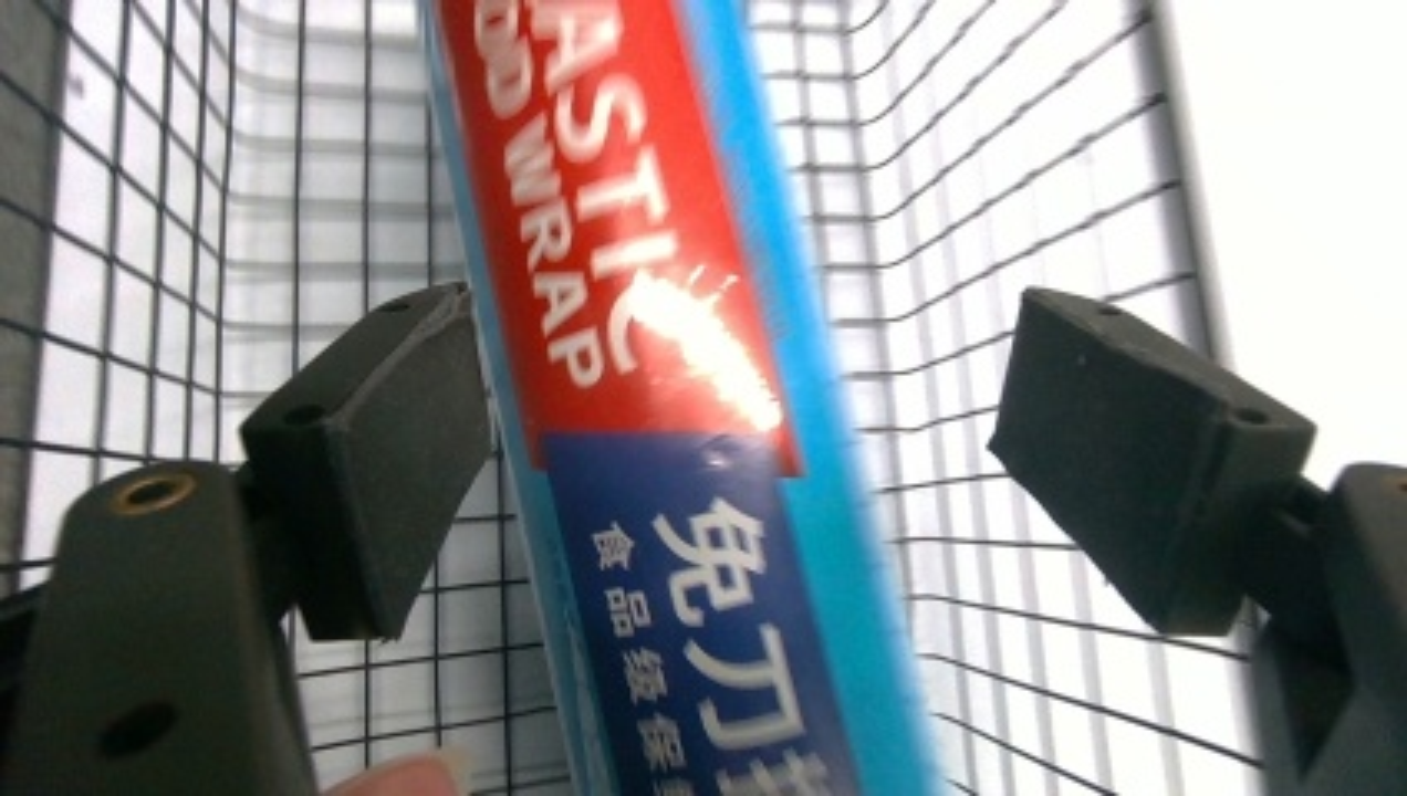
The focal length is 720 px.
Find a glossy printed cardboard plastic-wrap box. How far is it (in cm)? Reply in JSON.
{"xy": [665, 412], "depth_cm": 9.3}
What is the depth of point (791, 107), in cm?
16.8
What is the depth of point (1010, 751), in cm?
16.2
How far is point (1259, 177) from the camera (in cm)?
20.7
